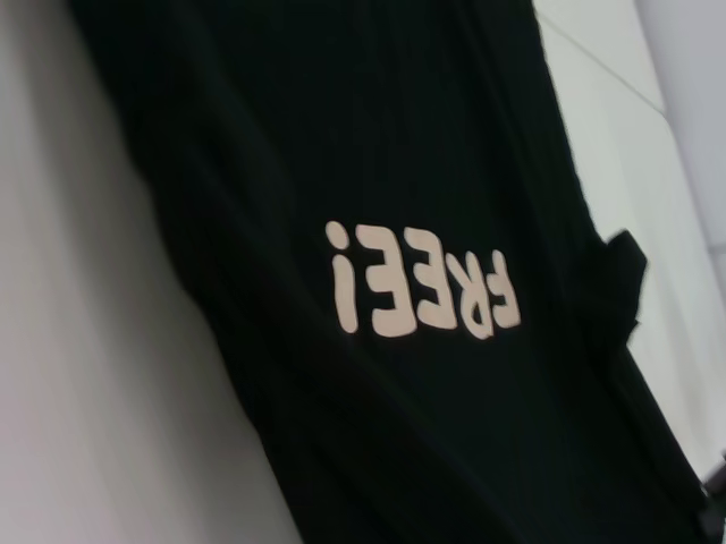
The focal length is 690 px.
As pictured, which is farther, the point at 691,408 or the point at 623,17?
the point at 623,17

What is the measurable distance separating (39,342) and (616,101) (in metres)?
0.706

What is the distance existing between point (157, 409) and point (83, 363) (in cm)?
2.7

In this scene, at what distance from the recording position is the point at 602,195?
2.044 ft

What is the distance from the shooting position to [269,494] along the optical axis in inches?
9.12

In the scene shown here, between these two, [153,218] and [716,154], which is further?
[716,154]

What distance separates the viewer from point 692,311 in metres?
0.747

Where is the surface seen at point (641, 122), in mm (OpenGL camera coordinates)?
(333, 179, -812)

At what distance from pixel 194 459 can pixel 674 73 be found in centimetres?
91.4

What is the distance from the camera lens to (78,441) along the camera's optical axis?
0.188 meters

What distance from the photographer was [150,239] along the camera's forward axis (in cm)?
22.5

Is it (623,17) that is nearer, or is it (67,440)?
(67,440)

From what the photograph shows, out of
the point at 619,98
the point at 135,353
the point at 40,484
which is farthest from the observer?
the point at 619,98

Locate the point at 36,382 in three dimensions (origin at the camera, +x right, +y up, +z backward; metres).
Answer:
(-0.084, -0.028, -0.185)

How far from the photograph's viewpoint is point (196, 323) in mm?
229

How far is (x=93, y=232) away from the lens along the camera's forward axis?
0.211m

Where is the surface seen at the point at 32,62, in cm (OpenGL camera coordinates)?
(-9.7, 6.4, -20.9)

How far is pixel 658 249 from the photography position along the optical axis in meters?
0.713

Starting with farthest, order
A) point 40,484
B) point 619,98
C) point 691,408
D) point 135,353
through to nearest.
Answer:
1. point 619,98
2. point 691,408
3. point 135,353
4. point 40,484

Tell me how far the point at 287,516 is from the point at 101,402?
7.7 centimetres

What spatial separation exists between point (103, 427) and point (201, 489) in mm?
37

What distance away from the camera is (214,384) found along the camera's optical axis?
0.228 m
